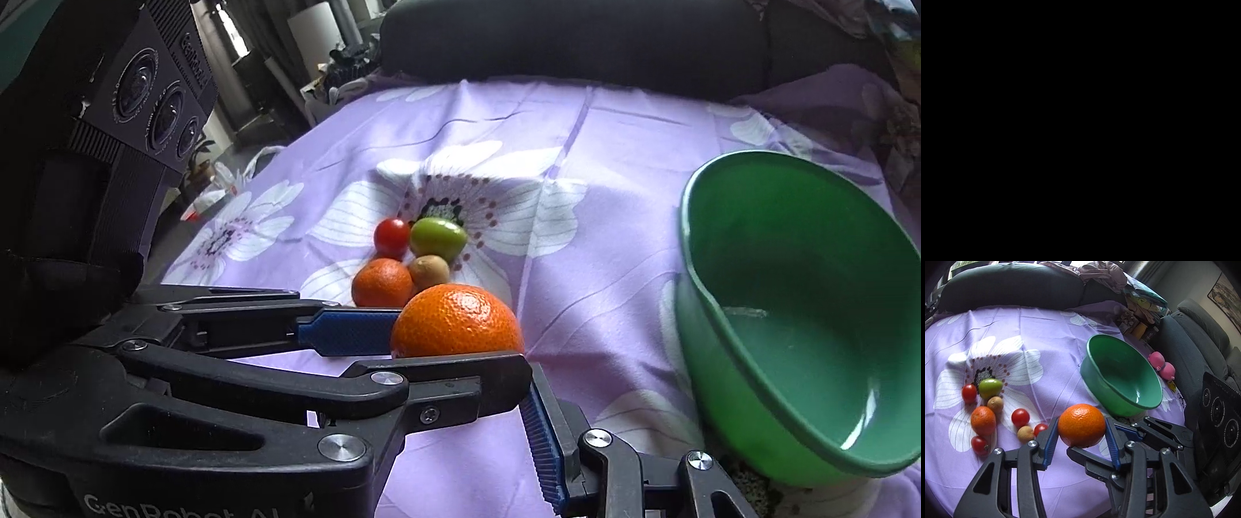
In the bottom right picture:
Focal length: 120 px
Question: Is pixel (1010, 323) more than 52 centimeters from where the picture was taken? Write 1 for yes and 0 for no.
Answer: 0

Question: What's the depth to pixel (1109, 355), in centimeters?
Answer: 31.7 centimeters

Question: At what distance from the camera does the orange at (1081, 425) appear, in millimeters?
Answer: 94 millimeters

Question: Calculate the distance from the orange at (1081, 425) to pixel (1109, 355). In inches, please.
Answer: 10.4 inches

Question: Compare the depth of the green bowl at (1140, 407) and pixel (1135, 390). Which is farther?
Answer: Pixel (1135, 390)

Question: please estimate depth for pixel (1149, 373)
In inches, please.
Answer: 11.4 inches

